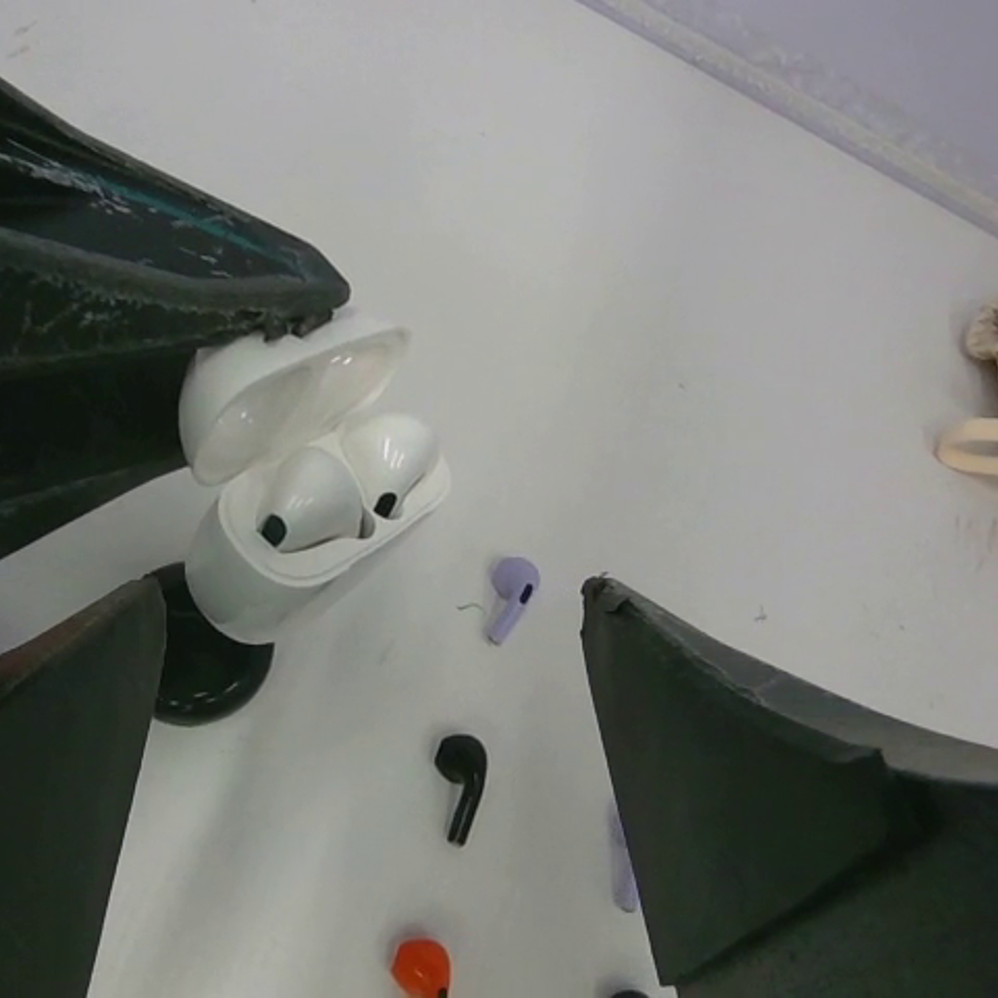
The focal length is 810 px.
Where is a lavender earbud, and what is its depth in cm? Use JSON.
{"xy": [514, 572], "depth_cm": 28.7}
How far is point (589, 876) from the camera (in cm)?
25.7
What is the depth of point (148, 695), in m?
0.139
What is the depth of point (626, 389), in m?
0.353
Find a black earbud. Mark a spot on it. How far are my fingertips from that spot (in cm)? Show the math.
Where the fingertips would meet: pixel (372, 593), depth ≈ 14.9 cm
Black earbud: pixel (462, 759), depth ≈ 25.3 cm
Ahead = object depth - fingertip depth = 25.3 - 14.9 = 10.4 cm
Right of the fingertips ≈ 2.7 cm
Down from the fingertips ≈ 6.4 cm
Straight-line distance = √(ahead² + right² + down²) = √(10.4² + 2.7² + 6.4²) = 12.5 cm
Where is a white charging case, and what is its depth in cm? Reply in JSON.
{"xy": [260, 400], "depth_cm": 10.8}
